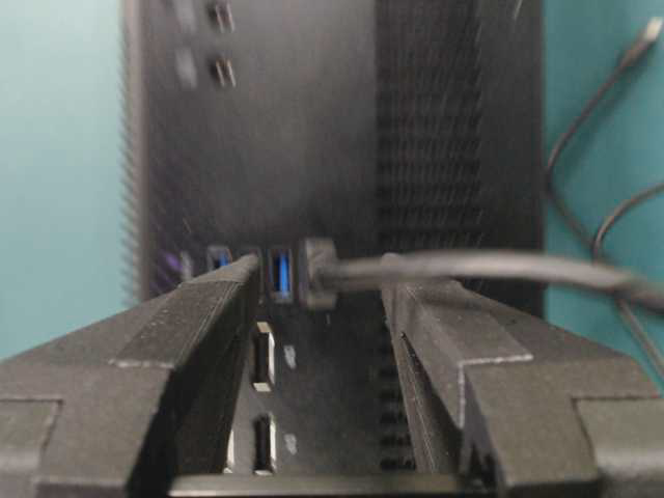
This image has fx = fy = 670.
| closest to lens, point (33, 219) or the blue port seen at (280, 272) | blue port seen at (280, 272) |
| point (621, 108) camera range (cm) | 36.4 |
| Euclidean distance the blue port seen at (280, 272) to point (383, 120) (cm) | 5.0 |
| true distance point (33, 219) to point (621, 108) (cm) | 31.4 |
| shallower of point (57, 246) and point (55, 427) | point (55, 427) |
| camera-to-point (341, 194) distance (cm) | 18.3 |
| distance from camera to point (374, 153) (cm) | 18.3 |
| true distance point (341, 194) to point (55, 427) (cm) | 12.0 |
